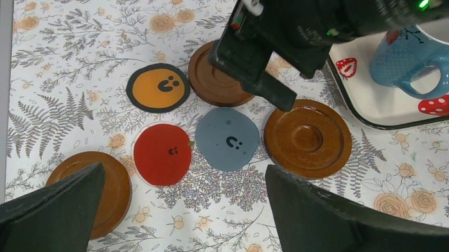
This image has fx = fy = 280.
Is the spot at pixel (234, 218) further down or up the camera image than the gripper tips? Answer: The spot at pixel (234, 218) is further down in the camera image.
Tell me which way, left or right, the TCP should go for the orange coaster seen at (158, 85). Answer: The lateral correction needed for the orange coaster seen at (158, 85) is to the left.
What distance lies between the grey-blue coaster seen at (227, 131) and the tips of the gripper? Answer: From the end effector fingertips to the grey-blue coaster seen at (227, 131) it is 23.0 cm.
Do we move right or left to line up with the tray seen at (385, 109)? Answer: With respect to the fingers, the tray is located on the right.
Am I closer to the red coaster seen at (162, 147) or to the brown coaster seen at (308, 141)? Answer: Relative to the fingertips, the closer of the red coaster seen at (162, 147) and the brown coaster seen at (308, 141) is the red coaster.
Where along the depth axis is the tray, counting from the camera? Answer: From the lens, the tray is about 37.1 cm away.
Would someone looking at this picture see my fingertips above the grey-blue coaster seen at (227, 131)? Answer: No.
